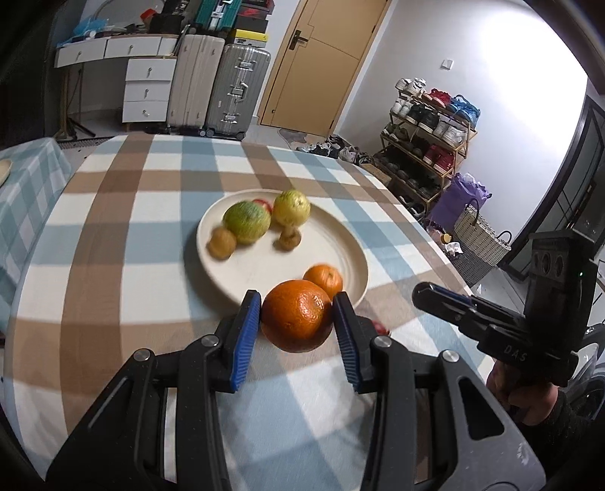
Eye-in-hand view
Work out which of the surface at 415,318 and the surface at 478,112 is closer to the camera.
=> surface at 415,318
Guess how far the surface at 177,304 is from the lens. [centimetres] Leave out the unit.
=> 18.3
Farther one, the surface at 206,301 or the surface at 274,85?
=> surface at 274,85
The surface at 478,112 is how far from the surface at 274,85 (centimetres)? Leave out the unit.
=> 181.7
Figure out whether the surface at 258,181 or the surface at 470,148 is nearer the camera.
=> surface at 258,181
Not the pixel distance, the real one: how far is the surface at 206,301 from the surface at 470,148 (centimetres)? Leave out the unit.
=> 192.8
